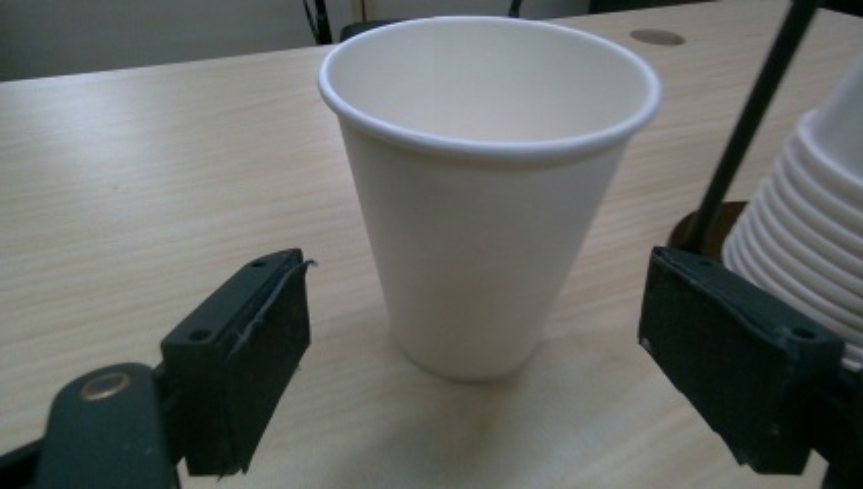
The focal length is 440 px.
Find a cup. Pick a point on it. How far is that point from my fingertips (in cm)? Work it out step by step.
Where the fingertips would meet: at (469, 274), depth ≈ 11.4 cm
Cup: at (489, 204), depth ≈ 8.6 cm
Ahead = object depth - fingertip depth = 8.6 - 11.4 = -2.8 cm
Right of the fingertips ≈ 0.2 cm
Down from the fingertips ≈ -1.5 cm
Straight-line distance = sqrt(ahead^2 + right^2 + down^2) = sqrt((-2.8)^2 + 0.2^2 + (-1.5)^2) = 3.2 cm
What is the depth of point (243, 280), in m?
0.081
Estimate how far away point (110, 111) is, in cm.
28.6
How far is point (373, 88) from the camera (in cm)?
12.3
